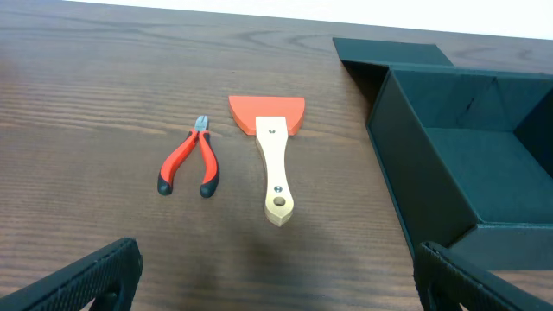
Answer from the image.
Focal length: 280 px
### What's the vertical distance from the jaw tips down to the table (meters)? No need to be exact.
0.13 m

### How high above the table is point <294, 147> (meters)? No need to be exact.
0.00 m

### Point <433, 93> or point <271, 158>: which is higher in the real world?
Point <433, 93>

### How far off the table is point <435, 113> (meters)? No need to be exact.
0.03 m

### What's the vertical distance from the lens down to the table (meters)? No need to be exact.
0.22 m

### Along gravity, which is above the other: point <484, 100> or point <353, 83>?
Point <484, 100>

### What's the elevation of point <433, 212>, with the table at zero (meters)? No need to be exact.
0.05 m

